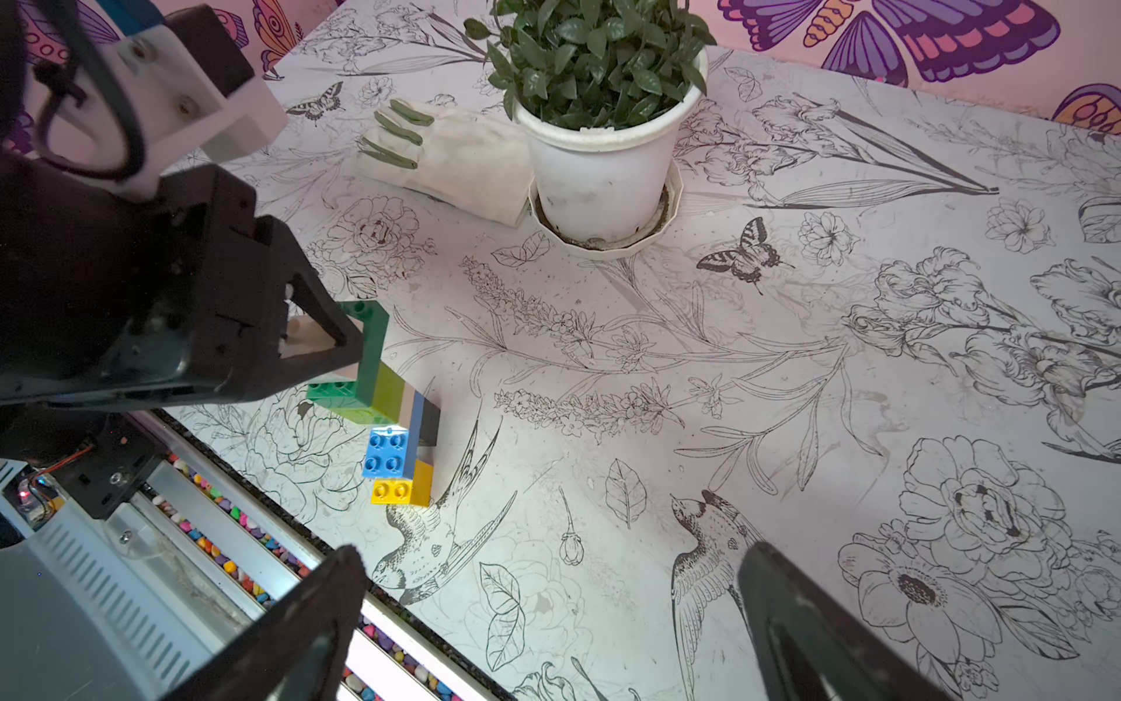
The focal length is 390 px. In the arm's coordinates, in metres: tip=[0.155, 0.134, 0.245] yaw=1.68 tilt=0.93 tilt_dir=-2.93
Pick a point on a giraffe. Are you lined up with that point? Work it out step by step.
Giraffe: at (387, 451)
Where the gripper would land if lowered straight down: (590, 559)
Offset right in the image ≈ -0.149 m
Offset up in the image ≈ 0.067 m
Image right, in the arm's axes = (cos(yaw), sin(yaw)) = (cos(1.68), sin(1.68)) = (-0.109, 0.994)
Image up, in the arm's axes = (-sin(yaw), cos(yaw)) = (-0.994, -0.109)
Move = offset right × image right + offset up × image up = -0.149 × (-0.109, 0.994) + 0.067 × (-0.994, -0.109) = (-0.050, -0.155) m
Goal = tip + move = (0.155, 0.134) + (-0.050, -0.155) = (0.105, -0.021) m
Distance to move = √((-0.050)² + (-0.155)²) = 0.163 m
Lined up (within 0.02 m)? 0.163 ≥ 0.02, so no
